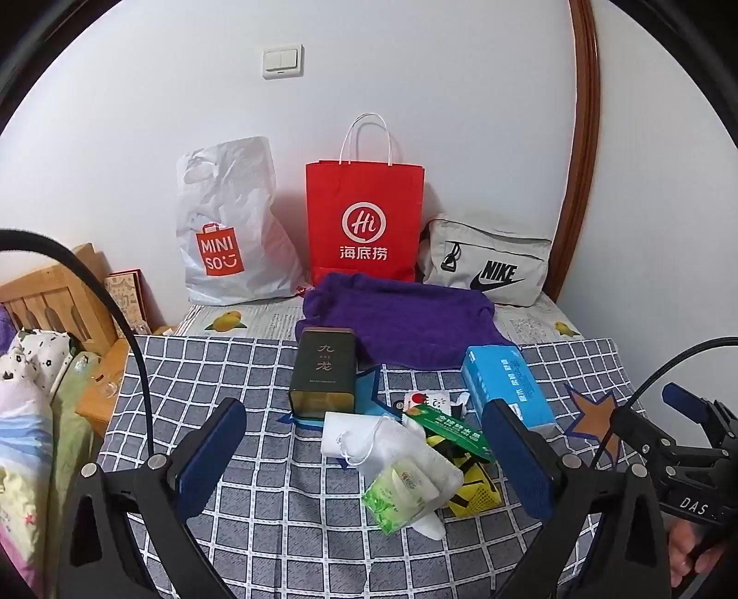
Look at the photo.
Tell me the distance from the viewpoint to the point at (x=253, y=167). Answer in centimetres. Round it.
Roughly 41 centimetres.
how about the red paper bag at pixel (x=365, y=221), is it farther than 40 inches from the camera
Nope
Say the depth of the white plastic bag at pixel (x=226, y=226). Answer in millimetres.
It's about 434 millimetres away.
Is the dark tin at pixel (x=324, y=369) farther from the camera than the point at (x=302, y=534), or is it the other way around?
The dark tin at pixel (x=324, y=369) lies farther out.
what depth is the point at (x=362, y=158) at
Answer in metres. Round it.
Around 0.57 metres.
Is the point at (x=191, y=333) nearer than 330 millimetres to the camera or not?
Nope
